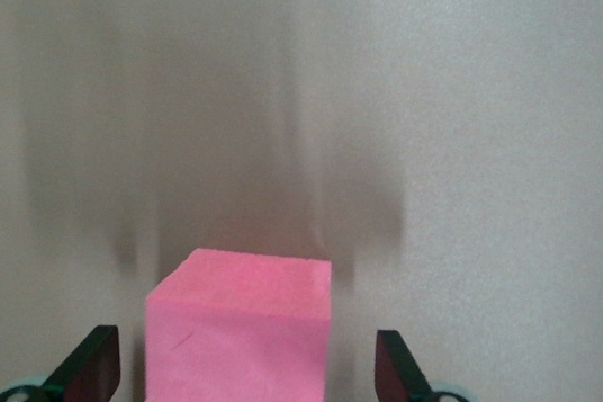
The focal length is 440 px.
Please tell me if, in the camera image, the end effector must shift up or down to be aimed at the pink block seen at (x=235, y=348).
Head up to aim at the pink block seen at (x=235, y=348).
